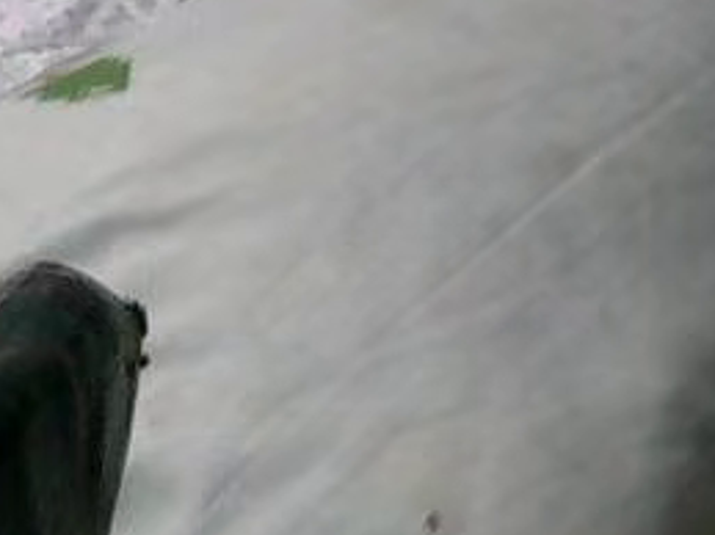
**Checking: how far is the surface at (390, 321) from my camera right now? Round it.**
~0.30 metres

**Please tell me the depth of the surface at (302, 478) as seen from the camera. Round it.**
~0.27 metres

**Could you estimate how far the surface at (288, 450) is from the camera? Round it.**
~0.27 metres

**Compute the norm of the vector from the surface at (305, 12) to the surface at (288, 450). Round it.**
~0.19 metres

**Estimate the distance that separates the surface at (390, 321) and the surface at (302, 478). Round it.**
~0.05 metres

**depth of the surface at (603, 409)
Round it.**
~0.29 metres

